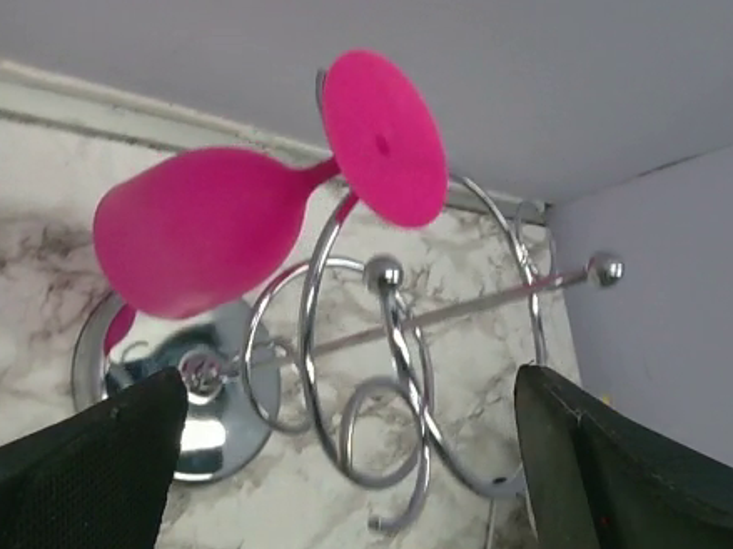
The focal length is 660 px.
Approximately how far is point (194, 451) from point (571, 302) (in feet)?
2.255

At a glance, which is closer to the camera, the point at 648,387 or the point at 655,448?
the point at 655,448

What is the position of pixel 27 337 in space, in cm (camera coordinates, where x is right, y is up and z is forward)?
(-19.4, -3.7, 37.7)

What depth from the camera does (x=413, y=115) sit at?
28.3 cm

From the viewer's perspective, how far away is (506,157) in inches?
29.28

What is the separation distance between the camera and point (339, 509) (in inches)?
20.29

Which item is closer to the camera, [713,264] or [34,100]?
[34,100]

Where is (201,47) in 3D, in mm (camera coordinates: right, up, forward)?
(-109, 150, 439)

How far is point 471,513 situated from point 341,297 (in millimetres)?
259

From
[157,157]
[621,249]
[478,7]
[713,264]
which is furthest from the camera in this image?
[621,249]

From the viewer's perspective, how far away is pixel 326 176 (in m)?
0.290

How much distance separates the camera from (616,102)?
639mm

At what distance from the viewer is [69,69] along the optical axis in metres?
0.435

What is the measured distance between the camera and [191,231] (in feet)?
0.989

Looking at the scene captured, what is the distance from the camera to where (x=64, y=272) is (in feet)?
1.319

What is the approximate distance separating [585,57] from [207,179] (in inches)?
14.61

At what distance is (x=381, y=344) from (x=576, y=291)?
464mm

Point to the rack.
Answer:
[401,374]
